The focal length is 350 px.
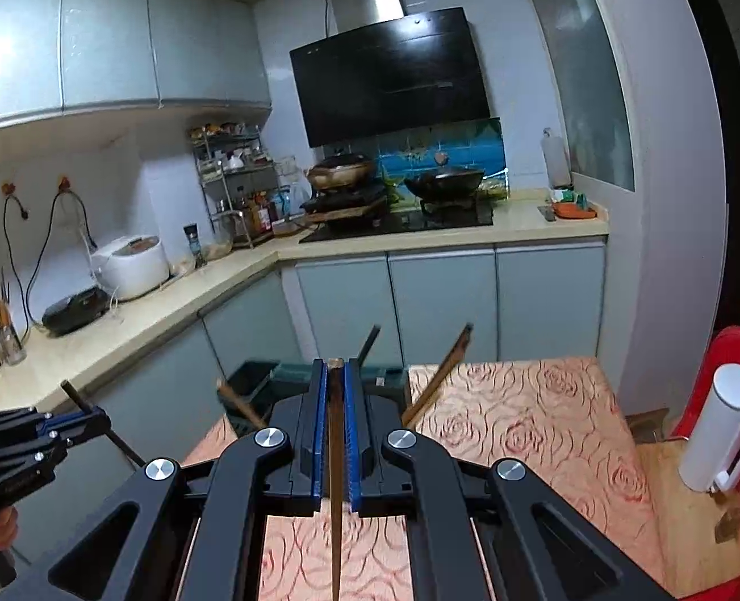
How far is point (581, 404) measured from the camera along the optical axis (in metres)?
0.444

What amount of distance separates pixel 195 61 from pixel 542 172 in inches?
63.13

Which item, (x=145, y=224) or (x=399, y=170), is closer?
(x=145, y=224)

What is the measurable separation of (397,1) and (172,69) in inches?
40.33

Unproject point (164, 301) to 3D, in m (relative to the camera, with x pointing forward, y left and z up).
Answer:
(0.953, 0.633, -0.008)

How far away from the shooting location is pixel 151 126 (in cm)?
110.5

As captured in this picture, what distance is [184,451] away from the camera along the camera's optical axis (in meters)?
0.845

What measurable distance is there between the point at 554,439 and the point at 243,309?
3.347ft

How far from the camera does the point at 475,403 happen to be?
0.511m

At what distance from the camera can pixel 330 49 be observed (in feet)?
4.240

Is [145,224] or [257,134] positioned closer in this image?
[145,224]

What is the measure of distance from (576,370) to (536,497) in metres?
0.568

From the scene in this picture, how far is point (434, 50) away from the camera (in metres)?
1.184

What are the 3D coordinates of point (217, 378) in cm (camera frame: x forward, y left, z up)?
(100.6, 47.4, -25.0)

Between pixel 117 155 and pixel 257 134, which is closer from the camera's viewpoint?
pixel 117 155

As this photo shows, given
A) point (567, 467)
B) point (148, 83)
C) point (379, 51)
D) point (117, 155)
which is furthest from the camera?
point (379, 51)

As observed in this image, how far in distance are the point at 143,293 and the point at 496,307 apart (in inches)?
48.55

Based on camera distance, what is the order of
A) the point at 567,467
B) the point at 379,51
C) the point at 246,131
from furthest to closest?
the point at 246,131 → the point at 379,51 → the point at 567,467

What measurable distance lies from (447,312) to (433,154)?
77.4cm

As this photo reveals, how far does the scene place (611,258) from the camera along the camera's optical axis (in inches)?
34.95

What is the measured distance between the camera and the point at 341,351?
1423 mm

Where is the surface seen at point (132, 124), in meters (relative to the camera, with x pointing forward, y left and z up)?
(1.007, 0.917, 0.692)

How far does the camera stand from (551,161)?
50.13 inches
